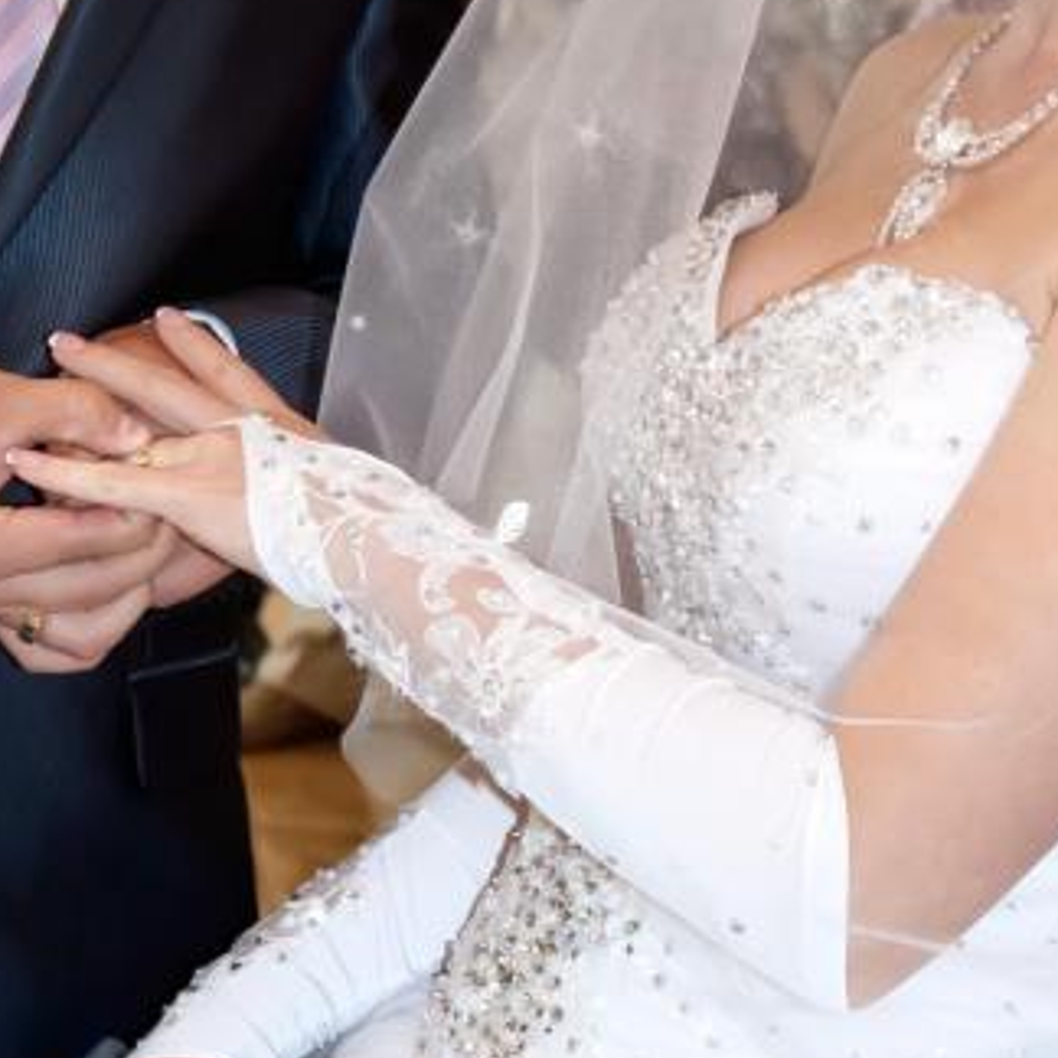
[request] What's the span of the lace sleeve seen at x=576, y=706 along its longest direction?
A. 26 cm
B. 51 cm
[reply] A
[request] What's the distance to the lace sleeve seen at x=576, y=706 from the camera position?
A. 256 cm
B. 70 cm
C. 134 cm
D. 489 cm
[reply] C
